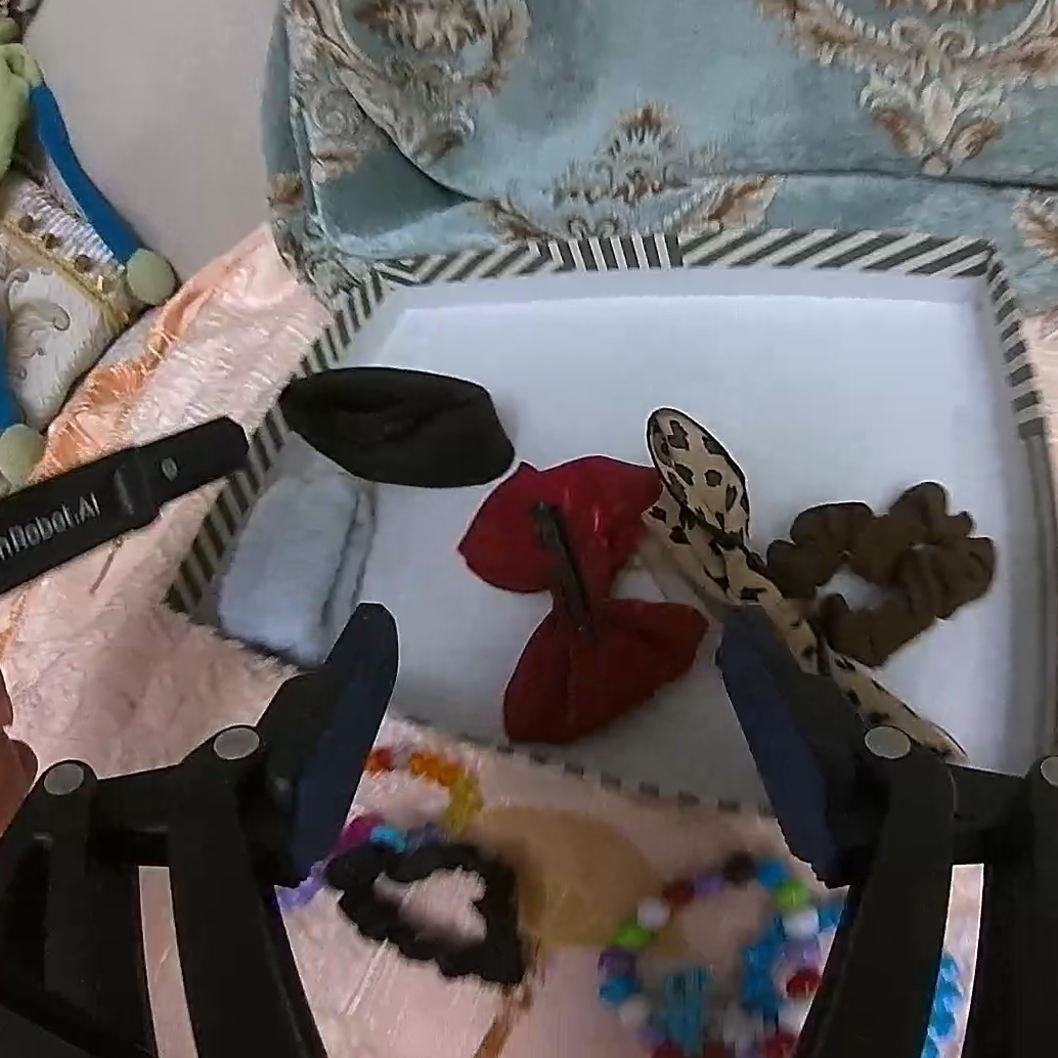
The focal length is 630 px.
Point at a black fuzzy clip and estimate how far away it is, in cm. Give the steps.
Pixel: (397, 428)
Edge pixels: (390, 484), (402, 370)
Apparent span = √((402 - 390)² + (484 - 370)²) = 115 px
Actual span ≈ 5.0 cm
Distance = focal length · actual span / apparent span = 630 · 5.0 / 115 = 27.4 cm
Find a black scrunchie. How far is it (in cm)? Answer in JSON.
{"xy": [423, 909], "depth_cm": 16.3}
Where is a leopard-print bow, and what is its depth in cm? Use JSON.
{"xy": [709, 499], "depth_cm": 18.4}
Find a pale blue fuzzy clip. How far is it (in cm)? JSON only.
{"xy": [295, 571], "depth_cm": 22.9}
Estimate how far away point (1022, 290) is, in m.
0.225
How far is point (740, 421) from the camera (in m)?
0.244
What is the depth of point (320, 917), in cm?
16.7
